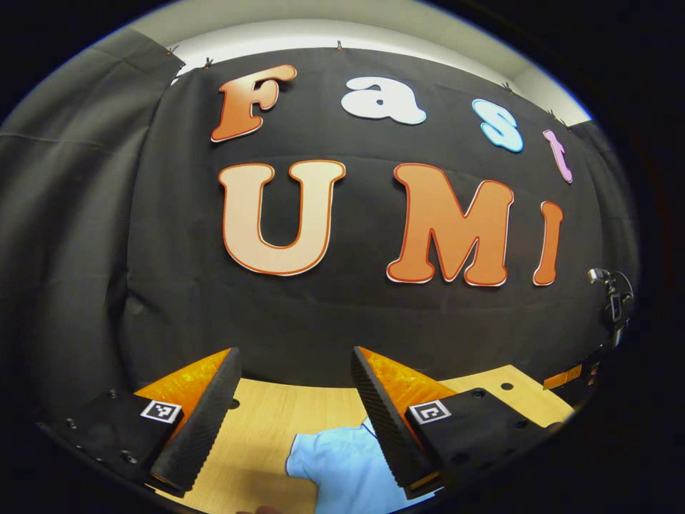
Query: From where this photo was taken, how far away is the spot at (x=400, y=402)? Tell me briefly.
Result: Maybe 3.2 in.
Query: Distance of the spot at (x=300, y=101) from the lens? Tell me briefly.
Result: Roughly 18.9 in from the viewpoint.
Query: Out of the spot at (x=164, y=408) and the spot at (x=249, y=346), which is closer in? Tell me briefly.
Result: Closer: the spot at (x=164, y=408)
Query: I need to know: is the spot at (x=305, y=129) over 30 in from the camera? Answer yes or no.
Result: No.
